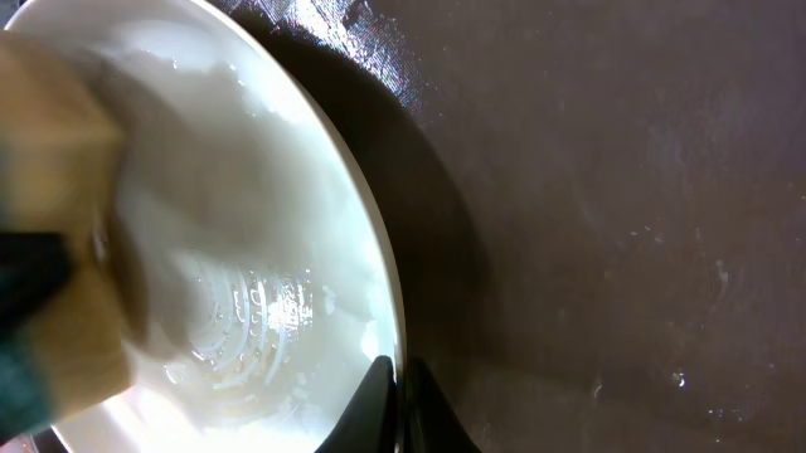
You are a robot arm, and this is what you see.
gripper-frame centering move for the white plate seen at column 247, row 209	left 4.4 cm, up 2.6 cm
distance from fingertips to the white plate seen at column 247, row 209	6.4 cm
